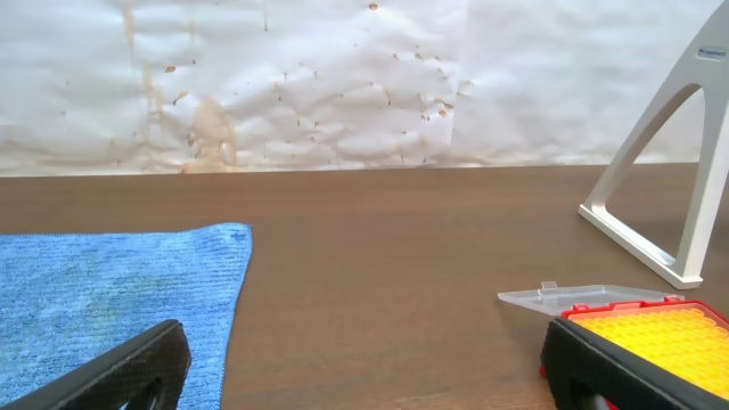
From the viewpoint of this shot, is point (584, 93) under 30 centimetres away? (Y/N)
N
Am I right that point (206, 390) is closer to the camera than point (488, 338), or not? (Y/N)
Y
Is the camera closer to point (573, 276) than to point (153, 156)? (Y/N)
Y
